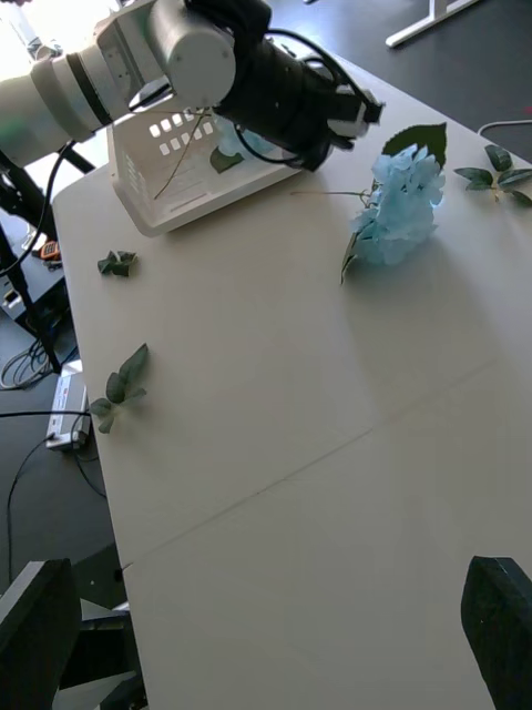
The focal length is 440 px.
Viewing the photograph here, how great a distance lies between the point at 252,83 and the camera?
439 millimetres

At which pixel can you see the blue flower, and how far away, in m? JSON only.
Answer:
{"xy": [397, 212], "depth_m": 0.536}

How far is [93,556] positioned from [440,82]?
2.52 meters

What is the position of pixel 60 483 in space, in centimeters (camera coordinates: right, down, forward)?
(-71.9, 45.5, 155.7)

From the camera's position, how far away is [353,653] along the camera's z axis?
1.248 ft

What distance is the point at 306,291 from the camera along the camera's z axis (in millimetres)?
620

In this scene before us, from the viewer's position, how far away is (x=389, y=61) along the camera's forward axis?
2344 millimetres

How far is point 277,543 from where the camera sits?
0.45 m

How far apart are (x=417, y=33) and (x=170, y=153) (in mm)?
2274

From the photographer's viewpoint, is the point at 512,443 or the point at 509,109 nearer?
the point at 512,443

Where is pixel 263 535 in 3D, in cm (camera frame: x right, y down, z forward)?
(0.3, 18.8, 45.8)

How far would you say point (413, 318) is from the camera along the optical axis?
54.3 centimetres

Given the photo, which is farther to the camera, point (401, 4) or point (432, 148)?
point (401, 4)

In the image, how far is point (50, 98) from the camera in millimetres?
427

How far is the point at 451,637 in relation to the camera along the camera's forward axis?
366mm

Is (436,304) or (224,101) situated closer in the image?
(224,101)

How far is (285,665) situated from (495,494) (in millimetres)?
252

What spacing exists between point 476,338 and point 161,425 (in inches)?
15.82
